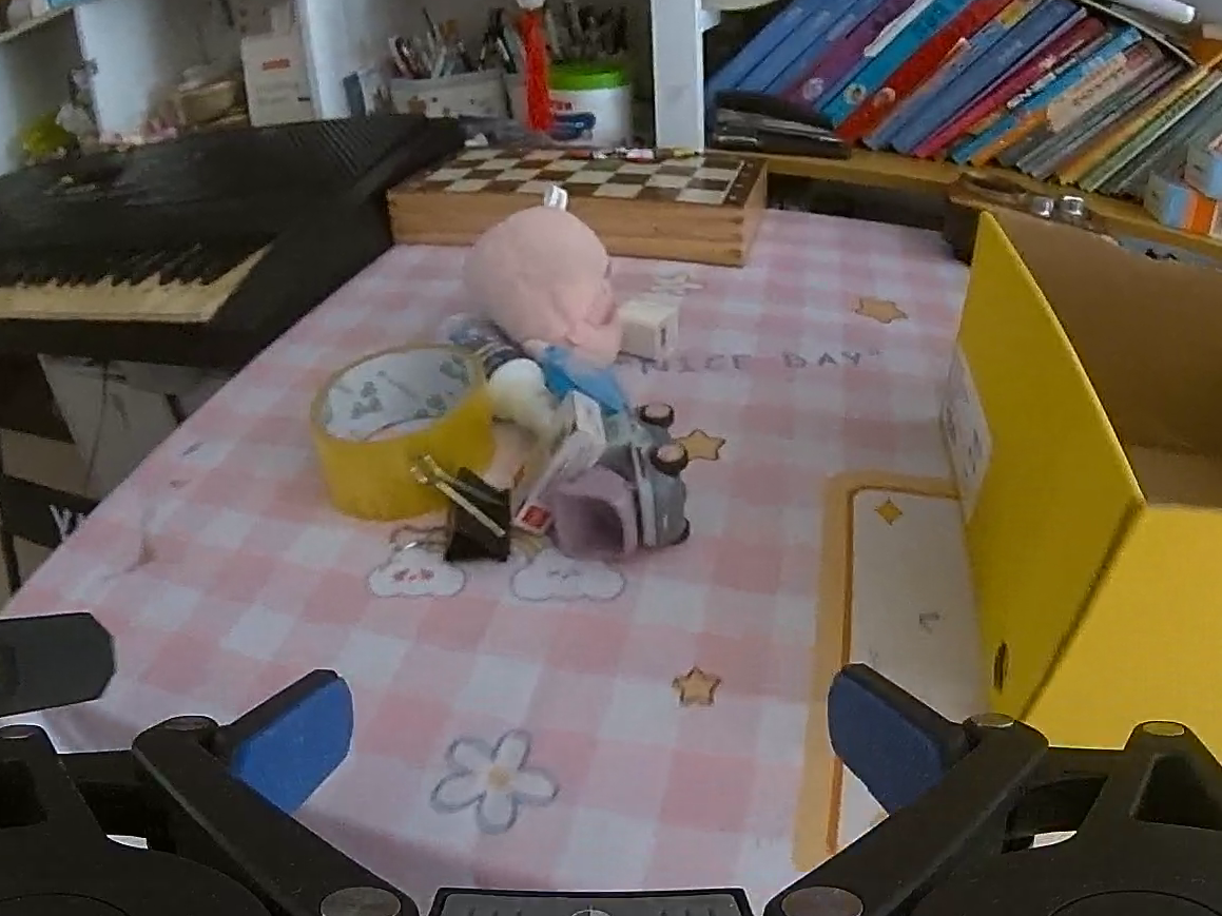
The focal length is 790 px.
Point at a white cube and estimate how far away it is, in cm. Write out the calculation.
Position in the image: (651, 326)
Opposite edges: (648, 295), (648, 361)
Apparent span = 361 − 295 = 66 px
Physical span ≈ 3.9 cm
Depth = focal length × physical span / apparent span = 790 × 3.9 / 66 = 46.7 cm
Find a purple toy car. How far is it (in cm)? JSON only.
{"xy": [632, 492], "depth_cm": 30.9}
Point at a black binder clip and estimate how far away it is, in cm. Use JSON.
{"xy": [473, 515], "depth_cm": 32.8}
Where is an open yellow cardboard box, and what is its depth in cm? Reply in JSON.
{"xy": [1183, 561], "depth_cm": 16.4}
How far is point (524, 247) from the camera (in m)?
0.41
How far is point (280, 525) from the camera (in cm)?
35.3
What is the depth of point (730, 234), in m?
0.54
